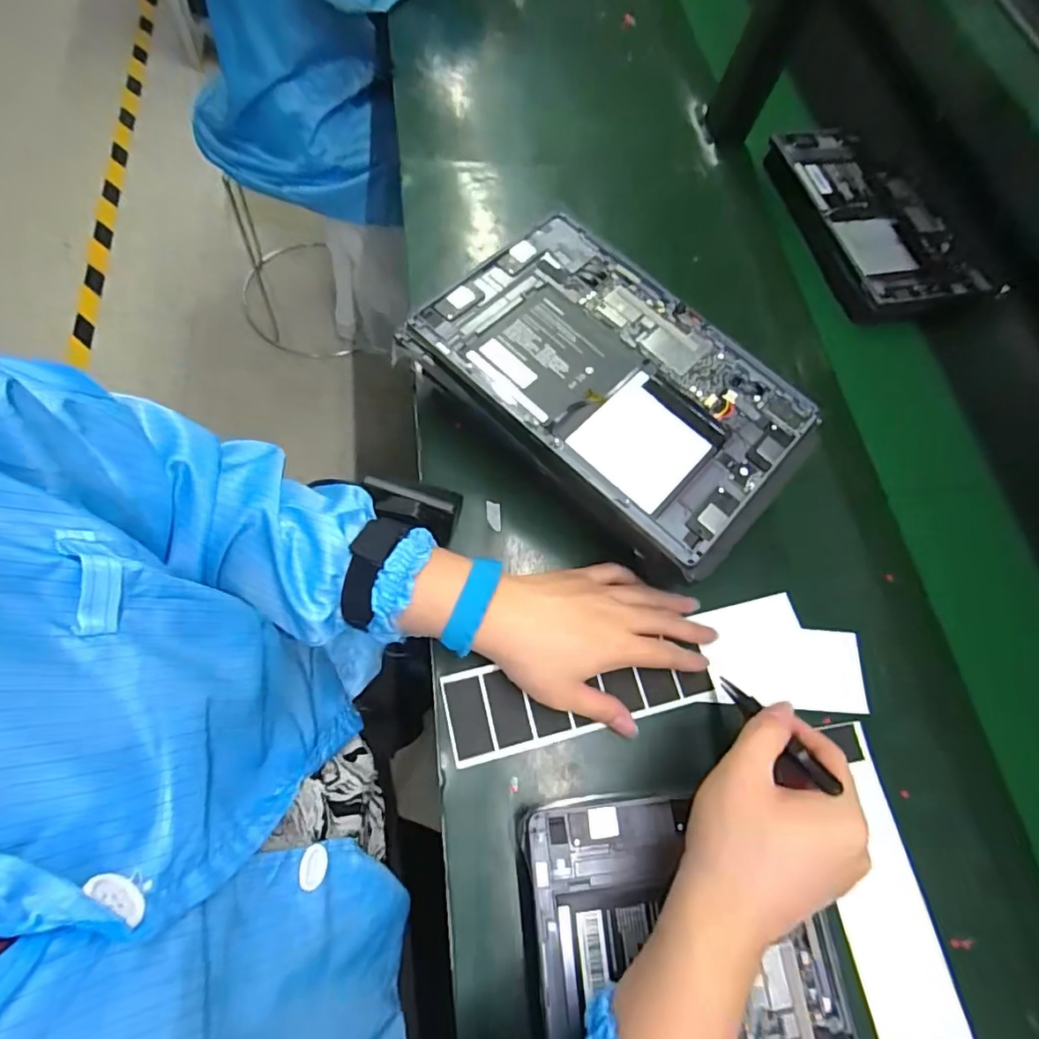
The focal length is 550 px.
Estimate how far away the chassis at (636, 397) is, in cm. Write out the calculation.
Edges: (473, 269), (763, 511)
True size ≈ 27.0 cm
Apparent size = sqrt((763 - 473)^2 + (511 - 269)^2) = 378 px
Depth = focal length * true size / apparent size = 550 * 27.0 / 378 = 39.3 cm
